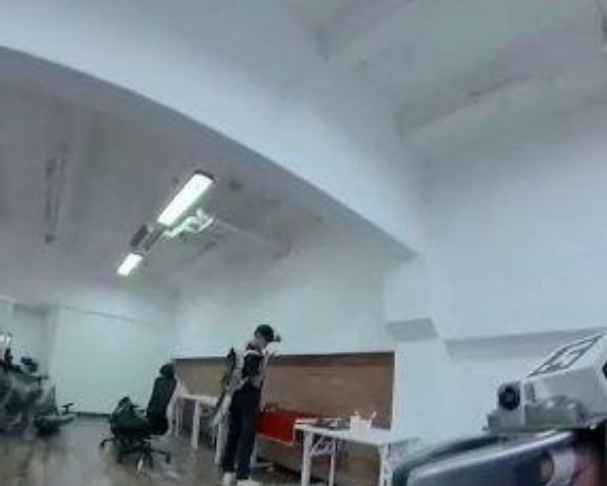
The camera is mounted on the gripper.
does the person seen at <247, 406> sit further than 5m away from the lens
a) No b) Yes
a

Is the point at <330, 62> less than 0.9m out from the lens?
a) Yes b) No
b

How far do you reckon the point at <270, 474> is from the point at <359, 206>?
a) 4.50m b) 2.89m c) 1.86m
b

